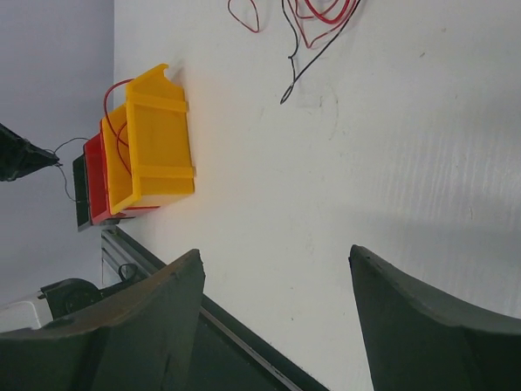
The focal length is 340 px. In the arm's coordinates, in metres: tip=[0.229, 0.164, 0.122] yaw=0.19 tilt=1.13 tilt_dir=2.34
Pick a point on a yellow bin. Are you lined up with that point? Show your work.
Yellow bin: at (155, 156)
Where the gripper would land if lowered vertically: (408, 238)
Error right in the image ≈ -0.299 m
Error up in the image ≈ 0.081 m
Image right, in the arm's axes = (cos(yaw), sin(yaw)) = (cos(0.19), sin(0.19)) = (0.982, 0.189)
Image up, in the arm's axes = (-sin(yaw), cos(yaw)) = (-0.189, 0.982)
Move = error right × image right + error up × image up = -0.299 × (0.982, 0.189) + 0.081 × (-0.189, 0.982) = (-0.309, 0.023) m
Goal = tip + move = (0.229, 0.164) + (-0.309, 0.023) = (-0.080, 0.187) m
Length of the move = √((-0.309)² + 0.023²) = 0.310 m
Lined up (within 0.02 m)? 0.310 ≥ 0.02, so no
